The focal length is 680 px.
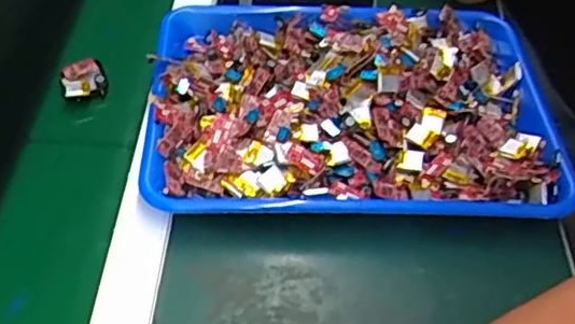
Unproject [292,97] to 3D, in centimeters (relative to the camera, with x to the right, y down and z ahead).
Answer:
(0.4, -5.2, 55.3)

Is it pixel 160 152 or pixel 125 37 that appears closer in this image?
pixel 160 152

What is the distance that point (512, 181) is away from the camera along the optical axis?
1.672 feet

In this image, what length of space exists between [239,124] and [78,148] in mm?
147

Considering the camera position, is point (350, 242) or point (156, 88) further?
point (156, 88)

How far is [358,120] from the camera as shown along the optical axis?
552 mm

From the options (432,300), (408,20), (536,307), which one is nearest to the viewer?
(536,307)

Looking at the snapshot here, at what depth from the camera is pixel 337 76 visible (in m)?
0.566

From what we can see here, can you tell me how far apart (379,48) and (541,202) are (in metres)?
0.183

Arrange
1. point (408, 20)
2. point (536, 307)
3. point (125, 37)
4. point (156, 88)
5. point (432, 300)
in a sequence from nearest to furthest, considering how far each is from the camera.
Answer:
point (536, 307) → point (432, 300) → point (156, 88) → point (408, 20) → point (125, 37)

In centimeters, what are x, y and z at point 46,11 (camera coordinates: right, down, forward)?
(-67.5, -42.3, 187.6)

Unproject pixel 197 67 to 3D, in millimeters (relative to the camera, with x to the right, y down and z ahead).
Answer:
(-78, -82, 585)

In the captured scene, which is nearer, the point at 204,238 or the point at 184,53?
the point at 204,238

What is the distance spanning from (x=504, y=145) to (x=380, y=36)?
14.7 cm

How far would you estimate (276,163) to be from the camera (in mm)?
512

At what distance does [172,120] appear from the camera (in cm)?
52.9

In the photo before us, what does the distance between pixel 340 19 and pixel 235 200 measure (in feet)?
0.773

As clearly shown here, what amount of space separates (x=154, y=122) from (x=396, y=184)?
196 millimetres

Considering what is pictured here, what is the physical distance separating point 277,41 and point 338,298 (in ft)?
0.815

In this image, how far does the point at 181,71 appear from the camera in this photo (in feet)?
1.876

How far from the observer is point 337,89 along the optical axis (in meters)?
0.554

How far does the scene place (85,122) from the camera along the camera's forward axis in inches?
23.32

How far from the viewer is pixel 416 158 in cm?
53.9
